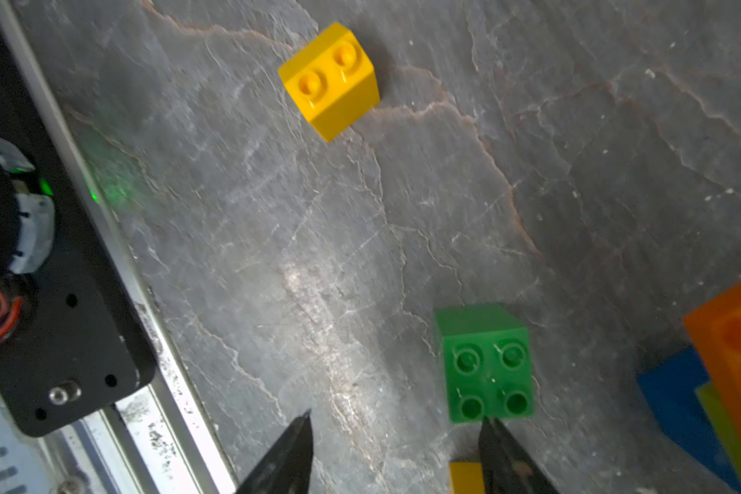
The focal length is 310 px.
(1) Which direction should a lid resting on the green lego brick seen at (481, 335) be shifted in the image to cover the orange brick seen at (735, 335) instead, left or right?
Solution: right
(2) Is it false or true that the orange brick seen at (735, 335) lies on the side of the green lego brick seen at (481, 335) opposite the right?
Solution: false
